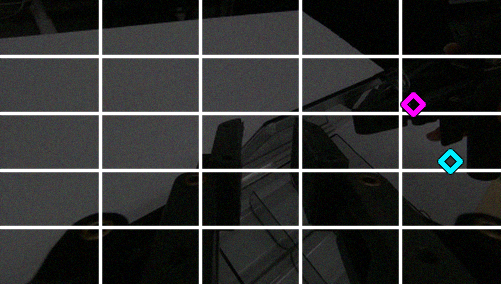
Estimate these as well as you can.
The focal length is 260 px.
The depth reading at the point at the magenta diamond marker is 0.20 metres.
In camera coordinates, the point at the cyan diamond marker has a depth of 0.39 metres.
